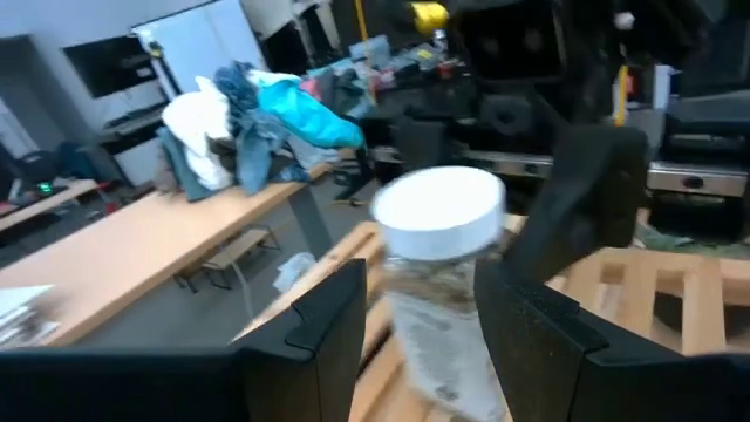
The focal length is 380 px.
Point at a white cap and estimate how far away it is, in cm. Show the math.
Position in the image: (438, 209)
Endpoints: (373, 213), (504, 213)
Apparent size = 504 − 373 = 131 px
Physical size ≈ 4.7 cm
Depth = focal length × physical size ÷ apparent size = 380 × 4.7 ÷ 131 = 13.6 cm
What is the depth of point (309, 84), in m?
1.366
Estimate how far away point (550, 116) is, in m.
0.169
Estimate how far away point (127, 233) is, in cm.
116.2
